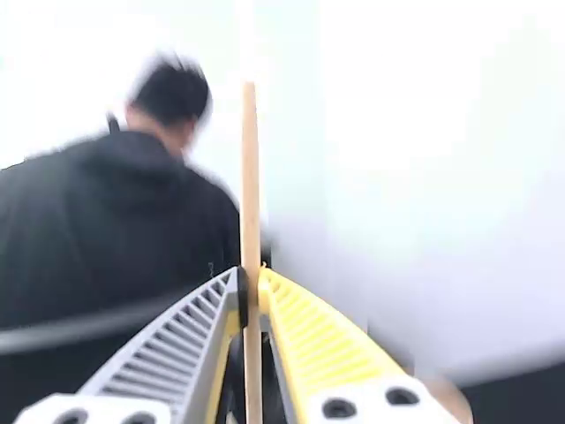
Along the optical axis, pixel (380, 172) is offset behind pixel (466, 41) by thirty-three centimetres.
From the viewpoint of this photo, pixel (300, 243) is one hundred fifty-two centimetres away.
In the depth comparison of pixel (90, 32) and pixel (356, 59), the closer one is pixel (356, 59).
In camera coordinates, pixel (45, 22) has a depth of one hundred forty-seven centimetres.
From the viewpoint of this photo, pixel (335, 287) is one hundred fifty-four centimetres away.
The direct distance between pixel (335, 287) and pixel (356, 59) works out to eighty-two centimetres.
